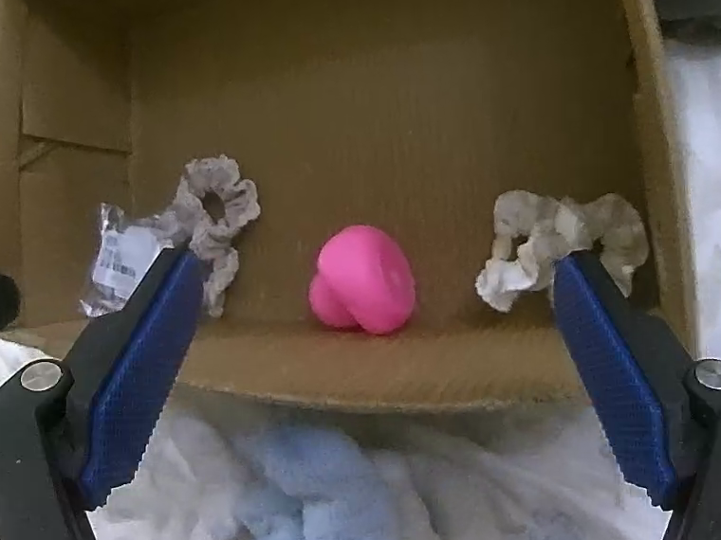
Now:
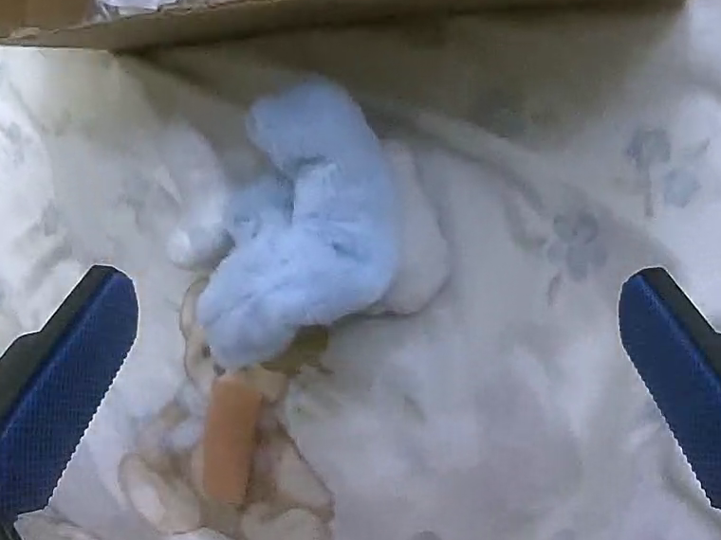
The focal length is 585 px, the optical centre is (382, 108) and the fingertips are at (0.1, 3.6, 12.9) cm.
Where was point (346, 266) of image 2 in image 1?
out of view
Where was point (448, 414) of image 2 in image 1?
out of view
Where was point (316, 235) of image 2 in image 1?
out of view
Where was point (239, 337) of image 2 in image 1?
out of view
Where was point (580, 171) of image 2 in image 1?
[557, 469]
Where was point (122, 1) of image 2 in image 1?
[117, 283]
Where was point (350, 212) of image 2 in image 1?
[354, 534]
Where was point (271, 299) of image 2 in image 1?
out of view
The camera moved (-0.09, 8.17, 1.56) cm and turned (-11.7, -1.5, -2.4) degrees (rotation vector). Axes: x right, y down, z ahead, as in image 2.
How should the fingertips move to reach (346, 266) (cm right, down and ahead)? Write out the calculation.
Same point in image 1: out of view, so can't triangulate
Depth ≈ 17.1 cm
Right of the camera ≈ -1.1 cm
Down from the camera ≈ 4.8 cm
From the fingertips = (right, down, depth) - fingertips = (-1.1, 4.8, 17.1) - (0.1, 3.6, 12.9) = (-1.2, 1.2, 4.2) cm
Would closing now pinch that exact spot? no
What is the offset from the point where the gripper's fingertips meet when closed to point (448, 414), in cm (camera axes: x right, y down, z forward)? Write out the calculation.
Same point in image 1: out of view, so can't triangulate
Depth ≈ 18.4 cm
Right of the camera ≈ 2.3 cm
Down from the camera ≈ 10.7 cm
From the fingertips = (right, down, depth) - fingertips = (2.3, 10.7, 18.4) - (0.1, 3.6, 12.9) = (2.2, 7.1, 5.5) cm
Would closing now pinch that exact spot? no
